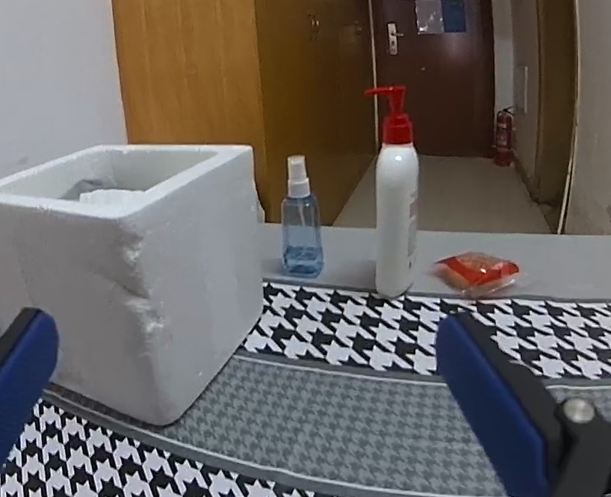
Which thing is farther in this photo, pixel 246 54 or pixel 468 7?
pixel 468 7

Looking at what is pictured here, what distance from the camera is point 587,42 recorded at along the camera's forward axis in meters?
1.524

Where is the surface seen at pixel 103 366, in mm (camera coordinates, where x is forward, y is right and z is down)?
(285, -135, 85)

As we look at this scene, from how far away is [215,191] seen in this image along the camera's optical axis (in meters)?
0.317

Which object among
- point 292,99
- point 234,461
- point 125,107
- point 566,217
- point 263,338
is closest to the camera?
point 234,461

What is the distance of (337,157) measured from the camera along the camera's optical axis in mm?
2598

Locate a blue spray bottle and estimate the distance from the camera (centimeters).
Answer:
(301, 230), 48.4 centimeters

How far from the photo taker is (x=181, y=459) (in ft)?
0.891

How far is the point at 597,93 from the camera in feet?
4.899

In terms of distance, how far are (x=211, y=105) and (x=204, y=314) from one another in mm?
1340

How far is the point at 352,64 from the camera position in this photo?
2.895 meters

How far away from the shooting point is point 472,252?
473 millimetres

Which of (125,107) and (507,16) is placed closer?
(125,107)

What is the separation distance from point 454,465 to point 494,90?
149.72 inches

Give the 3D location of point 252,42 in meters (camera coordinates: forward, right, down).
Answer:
(1.380, -0.163, -0.670)

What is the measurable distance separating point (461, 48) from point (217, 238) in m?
3.719

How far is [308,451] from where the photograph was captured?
11.06 inches

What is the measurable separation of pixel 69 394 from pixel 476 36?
385.3cm

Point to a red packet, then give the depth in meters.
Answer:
(477, 273), 0.435 meters
